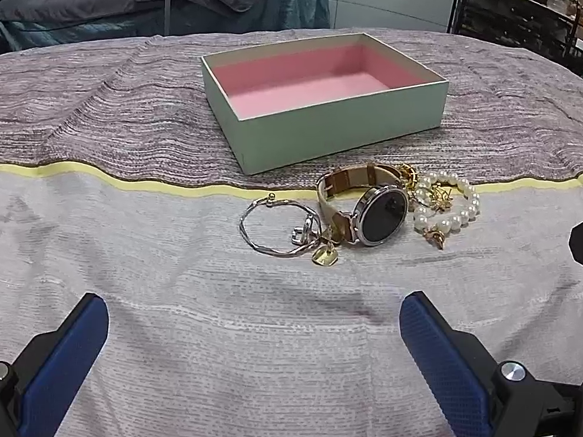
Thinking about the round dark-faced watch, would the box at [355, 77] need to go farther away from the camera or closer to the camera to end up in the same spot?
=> closer
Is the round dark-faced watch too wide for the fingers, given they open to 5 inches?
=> no
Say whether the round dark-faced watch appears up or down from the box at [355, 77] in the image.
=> down
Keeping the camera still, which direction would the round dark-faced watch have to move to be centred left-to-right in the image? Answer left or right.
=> left
